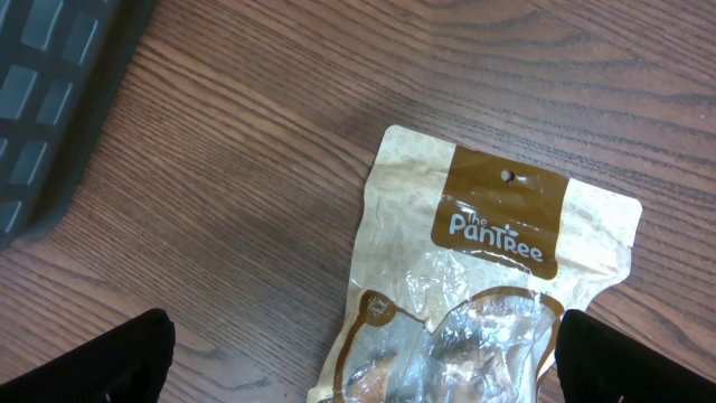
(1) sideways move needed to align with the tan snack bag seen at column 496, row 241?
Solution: Right 7.5 centimeters.
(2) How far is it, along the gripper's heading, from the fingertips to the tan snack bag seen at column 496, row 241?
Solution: About 9.8 centimeters.
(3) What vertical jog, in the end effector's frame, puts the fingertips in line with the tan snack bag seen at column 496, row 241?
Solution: Down 3.4 centimeters.
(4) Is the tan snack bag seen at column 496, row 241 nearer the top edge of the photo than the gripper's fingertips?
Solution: Yes.
